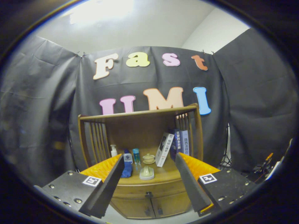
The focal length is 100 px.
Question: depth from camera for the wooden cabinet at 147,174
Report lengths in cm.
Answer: 41

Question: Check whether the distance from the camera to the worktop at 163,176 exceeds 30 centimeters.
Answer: yes

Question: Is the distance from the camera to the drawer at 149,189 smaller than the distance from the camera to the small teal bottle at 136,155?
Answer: yes

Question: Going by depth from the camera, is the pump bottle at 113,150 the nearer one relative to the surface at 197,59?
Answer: yes

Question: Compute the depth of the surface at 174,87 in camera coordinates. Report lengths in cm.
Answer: 90

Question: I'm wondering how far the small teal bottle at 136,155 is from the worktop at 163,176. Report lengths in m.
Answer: 0.25

